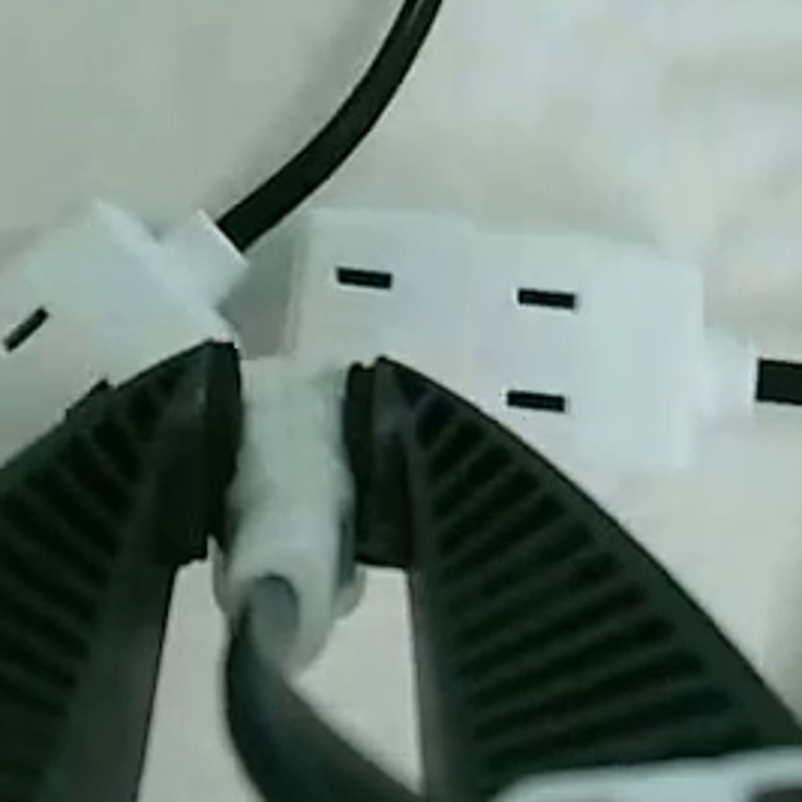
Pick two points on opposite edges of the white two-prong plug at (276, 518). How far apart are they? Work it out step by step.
Real size ≈ 1.1 cm
Endpoints: (226, 518), (352, 518)
Size in the image = 352 − 226 = 126 px
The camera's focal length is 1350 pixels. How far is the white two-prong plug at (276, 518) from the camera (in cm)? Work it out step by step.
Distance = focal length × real size / size in the image = 1350 × 1.1 / 126 = 11.8 cm
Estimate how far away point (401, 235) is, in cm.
17.4
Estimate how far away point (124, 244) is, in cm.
17.0
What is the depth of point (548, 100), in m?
0.18
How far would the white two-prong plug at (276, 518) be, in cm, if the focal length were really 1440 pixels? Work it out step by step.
Distance = focal length × real size / size in the image = 1440 × 1.1 / 126 = 12.6 cm
